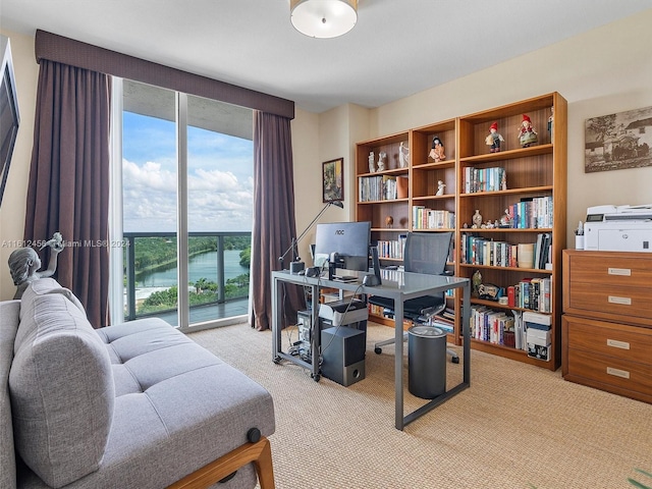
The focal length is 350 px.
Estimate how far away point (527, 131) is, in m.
2.781
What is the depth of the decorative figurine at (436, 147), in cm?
343.9
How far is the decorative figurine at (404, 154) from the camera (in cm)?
372.3
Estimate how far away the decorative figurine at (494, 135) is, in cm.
299.6
